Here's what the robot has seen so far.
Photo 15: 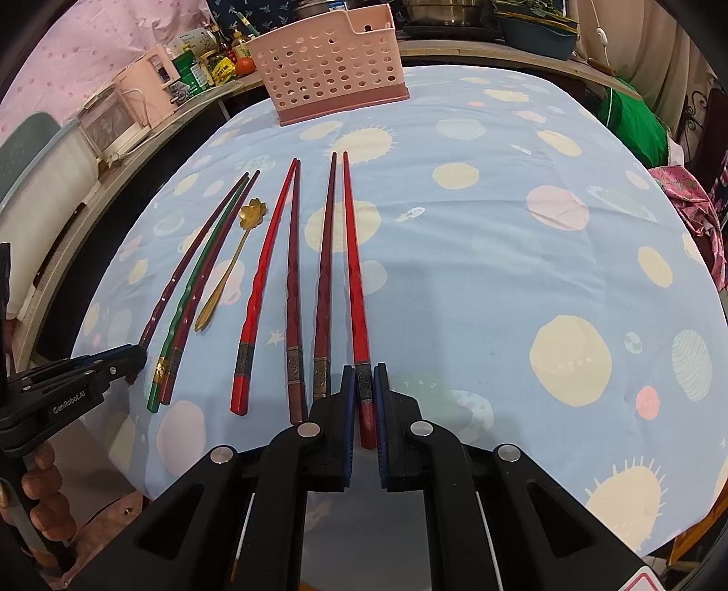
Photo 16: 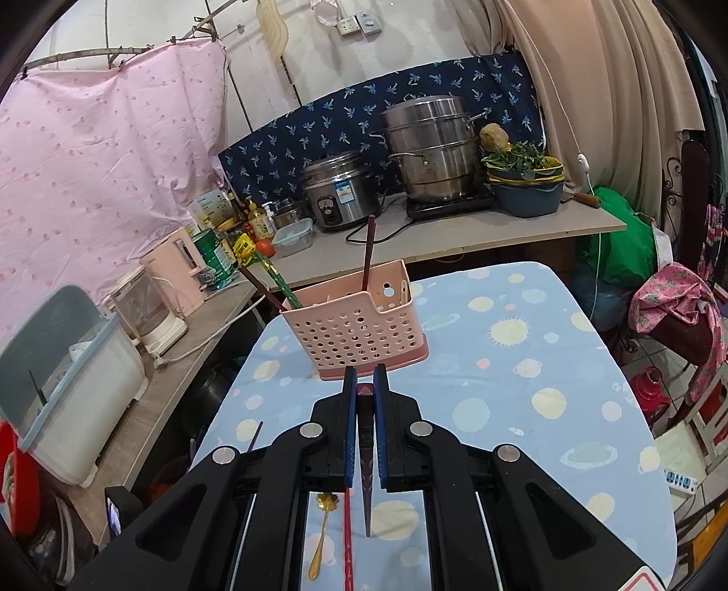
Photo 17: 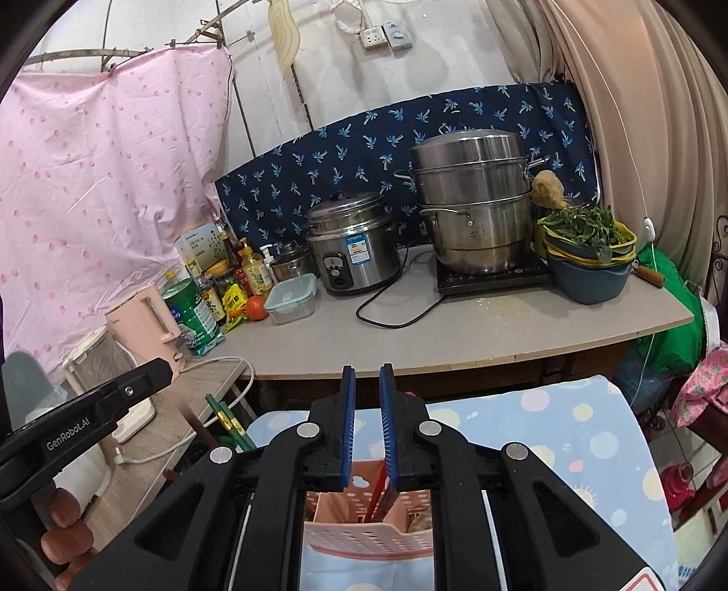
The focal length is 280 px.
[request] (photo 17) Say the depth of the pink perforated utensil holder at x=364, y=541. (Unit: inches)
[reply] ~8 in
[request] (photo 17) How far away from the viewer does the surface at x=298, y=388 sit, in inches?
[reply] ~29 in
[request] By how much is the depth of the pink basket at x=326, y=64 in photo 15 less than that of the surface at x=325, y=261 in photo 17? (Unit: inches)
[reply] 20 in
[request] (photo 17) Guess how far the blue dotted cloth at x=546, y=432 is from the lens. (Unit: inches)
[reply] ~12 in
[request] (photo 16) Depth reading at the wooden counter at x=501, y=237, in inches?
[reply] ~24 in
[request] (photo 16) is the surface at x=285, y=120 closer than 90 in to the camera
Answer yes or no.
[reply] yes
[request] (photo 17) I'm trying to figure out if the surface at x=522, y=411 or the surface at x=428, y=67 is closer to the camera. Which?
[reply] the surface at x=522, y=411
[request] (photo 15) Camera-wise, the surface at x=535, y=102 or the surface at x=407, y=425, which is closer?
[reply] the surface at x=407, y=425
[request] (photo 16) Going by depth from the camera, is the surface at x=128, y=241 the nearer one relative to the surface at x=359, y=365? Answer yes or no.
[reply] no
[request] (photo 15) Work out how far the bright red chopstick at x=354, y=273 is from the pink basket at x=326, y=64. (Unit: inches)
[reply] ~12 in
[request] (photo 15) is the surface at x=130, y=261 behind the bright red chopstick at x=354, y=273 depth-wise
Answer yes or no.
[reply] yes
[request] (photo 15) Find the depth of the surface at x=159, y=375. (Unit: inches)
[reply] ~6 in
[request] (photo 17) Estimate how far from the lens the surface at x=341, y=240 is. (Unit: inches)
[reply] ~28 in
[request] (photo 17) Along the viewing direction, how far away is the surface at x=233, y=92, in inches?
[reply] ~34 in
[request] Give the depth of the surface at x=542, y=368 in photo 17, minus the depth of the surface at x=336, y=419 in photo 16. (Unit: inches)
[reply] 19 in
